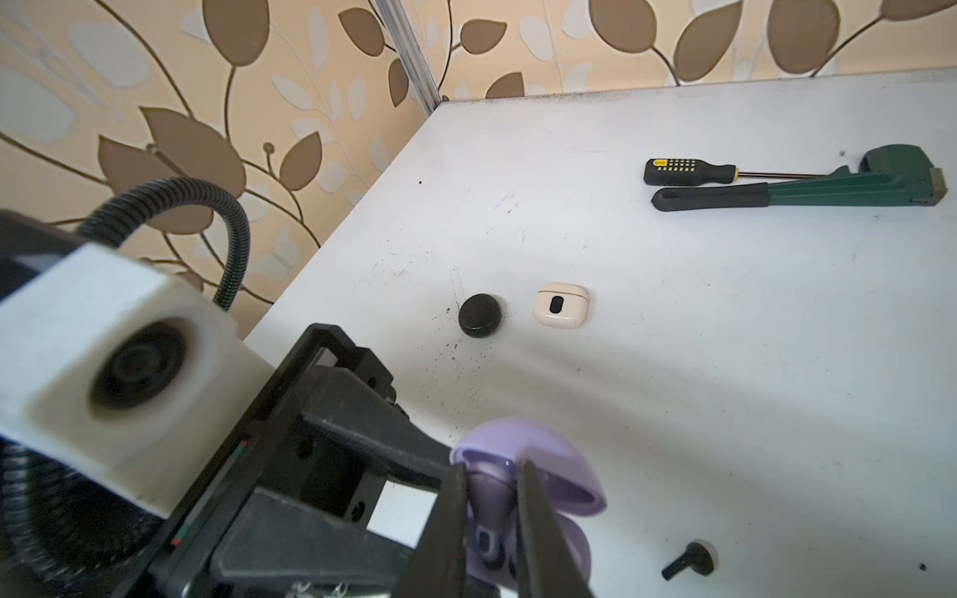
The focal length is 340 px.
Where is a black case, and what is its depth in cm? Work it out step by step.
Position in the image: (480, 314)
Endpoints: (460, 326), (501, 305)
Size in the image = sqrt((501 - 460)**2 + (326 - 305)**2) = 46 px
Real size ~ 5.0 cm
Depth = focal length * real size / size in the image = 340 * 5.0 / 46 = 37.0 cm
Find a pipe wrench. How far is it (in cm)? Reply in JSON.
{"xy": [829, 188], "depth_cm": 32.0}
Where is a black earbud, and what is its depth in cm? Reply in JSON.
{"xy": [692, 559], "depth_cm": 21.8}
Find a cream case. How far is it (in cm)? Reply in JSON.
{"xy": [561, 304], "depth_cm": 33.6}
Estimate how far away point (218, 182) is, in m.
0.50
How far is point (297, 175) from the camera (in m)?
0.59
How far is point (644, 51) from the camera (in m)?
0.52
